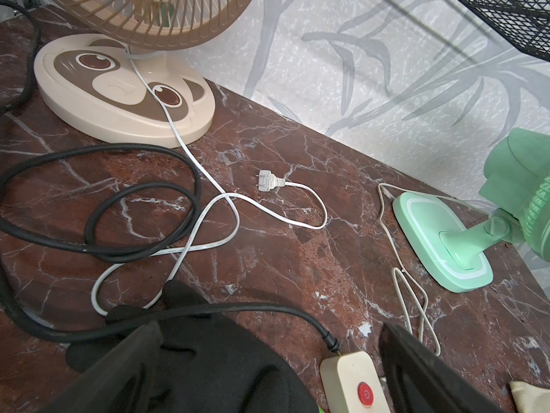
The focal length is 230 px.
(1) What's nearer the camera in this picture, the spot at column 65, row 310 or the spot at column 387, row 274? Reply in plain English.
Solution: Pretty sure it's the spot at column 65, row 310.
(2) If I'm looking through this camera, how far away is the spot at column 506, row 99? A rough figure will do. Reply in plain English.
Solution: Roughly 49cm.
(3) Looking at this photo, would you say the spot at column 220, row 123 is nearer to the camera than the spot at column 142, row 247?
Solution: No.
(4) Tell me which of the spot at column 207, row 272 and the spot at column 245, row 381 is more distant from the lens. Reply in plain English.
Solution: The spot at column 207, row 272 is further away.
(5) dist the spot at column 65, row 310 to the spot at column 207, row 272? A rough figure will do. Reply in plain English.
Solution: 11cm
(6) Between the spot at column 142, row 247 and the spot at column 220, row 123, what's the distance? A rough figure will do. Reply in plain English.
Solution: Roughly 24cm.
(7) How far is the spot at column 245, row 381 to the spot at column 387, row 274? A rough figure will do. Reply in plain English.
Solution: About 26cm.
